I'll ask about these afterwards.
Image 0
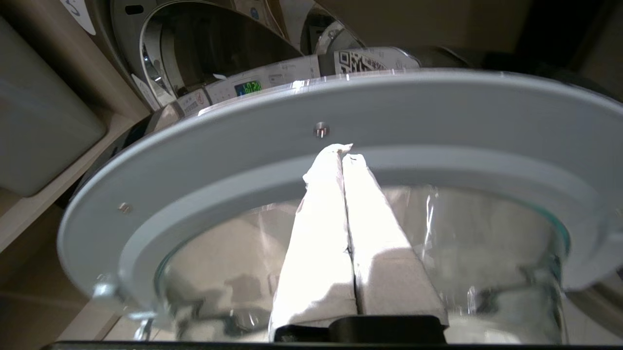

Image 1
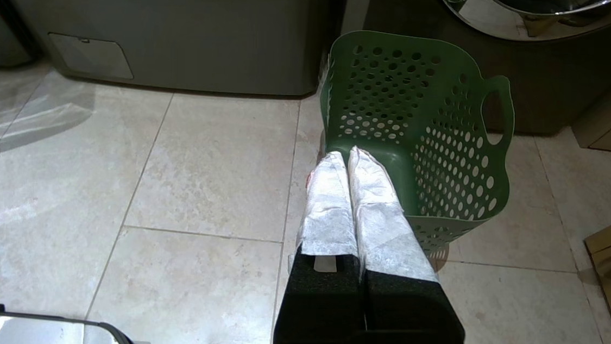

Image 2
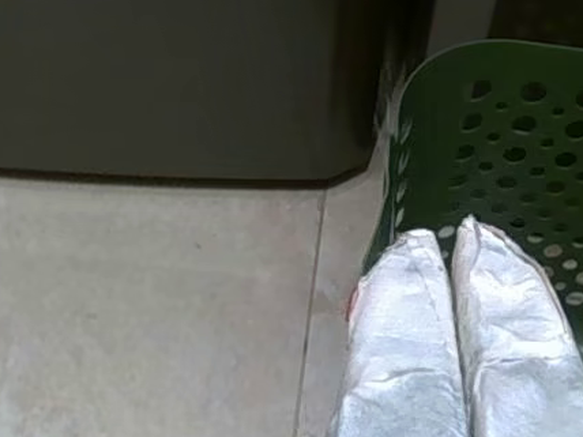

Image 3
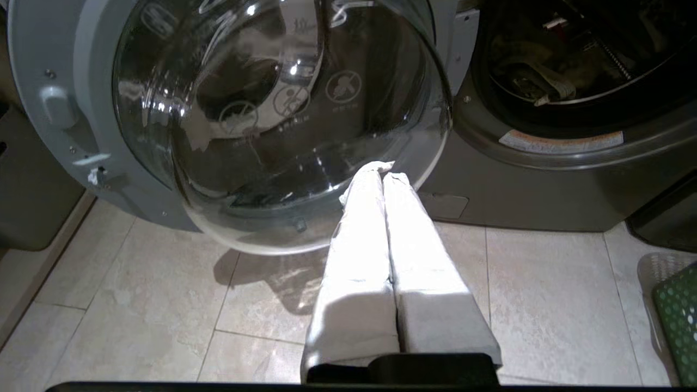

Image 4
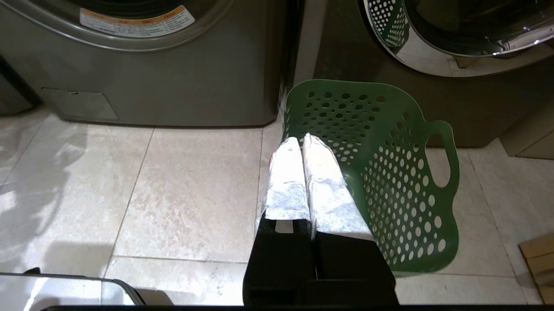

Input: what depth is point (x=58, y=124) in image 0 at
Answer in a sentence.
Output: From where the picture was taken, point (x=58, y=124) in image 0 is about 82.5 cm away.
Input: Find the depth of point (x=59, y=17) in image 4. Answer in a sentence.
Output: Point (x=59, y=17) in image 4 sits 57.4 cm from the camera.
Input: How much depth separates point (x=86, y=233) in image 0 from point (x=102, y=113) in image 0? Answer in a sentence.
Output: Point (x=102, y=113) in image 0 sits deeper in the scene than point (x=86, y=233) in image 0, by 67.5 cm.
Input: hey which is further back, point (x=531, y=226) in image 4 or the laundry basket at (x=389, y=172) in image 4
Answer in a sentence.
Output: Comparing point (x=531, y=226) in image 4 with the laundry basket at (x=389, y=172) in image 4, the object at greater depth is point (x=531, y=226) in image 4.
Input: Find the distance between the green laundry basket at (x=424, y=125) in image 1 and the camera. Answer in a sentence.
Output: In camera coordinates, the green laundry basket at (x=424, y=125) in image 1 has a depth of 78.8 cm.
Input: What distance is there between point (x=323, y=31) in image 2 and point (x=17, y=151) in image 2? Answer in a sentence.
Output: In the real scene, point (x=323, y=31) in image 2 and point (x=17, y=151) in image 2 are separated by 32.1 cm, point to point.
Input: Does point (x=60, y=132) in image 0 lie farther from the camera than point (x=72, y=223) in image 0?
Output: yep
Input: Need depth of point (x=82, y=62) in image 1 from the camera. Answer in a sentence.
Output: The estimated depth of point (x=82, y=62) in image 1 from the camera is 85.8 cm.
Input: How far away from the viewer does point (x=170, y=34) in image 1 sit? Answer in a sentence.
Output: In camera coordinates, point (x=170, y=34) in image 1 has a depth of 77.4 cm.
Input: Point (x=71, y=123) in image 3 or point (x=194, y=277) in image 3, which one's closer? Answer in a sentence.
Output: Comparing point (x=194, y=277) in image 3 and point (x=71, y=123) in image 3, the smaller distance from the camera belongs to point (x=71, y=123) in image 3.
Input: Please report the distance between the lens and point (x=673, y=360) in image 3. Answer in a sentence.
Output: Looking through the camera, point (x=673, y=360) in image 3 is about 81.0 cm away.
